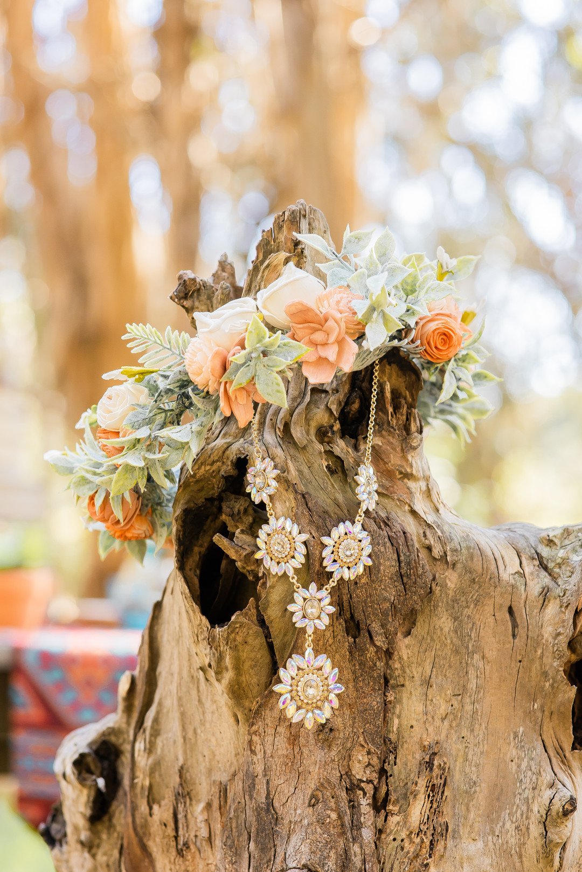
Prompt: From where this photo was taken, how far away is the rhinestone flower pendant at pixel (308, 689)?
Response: Its depth is about 22.2 in.

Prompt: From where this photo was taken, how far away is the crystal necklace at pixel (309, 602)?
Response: Its depth is about 22.4 in.

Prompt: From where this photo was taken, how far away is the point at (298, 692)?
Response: Its depth is about 22.3 in.

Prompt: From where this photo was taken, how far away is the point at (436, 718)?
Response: Its depth is about 23.4 in.

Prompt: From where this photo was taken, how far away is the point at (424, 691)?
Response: Its depth is about 23.5 in.

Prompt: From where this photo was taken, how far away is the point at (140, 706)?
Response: Its depth is about 26.7 in.

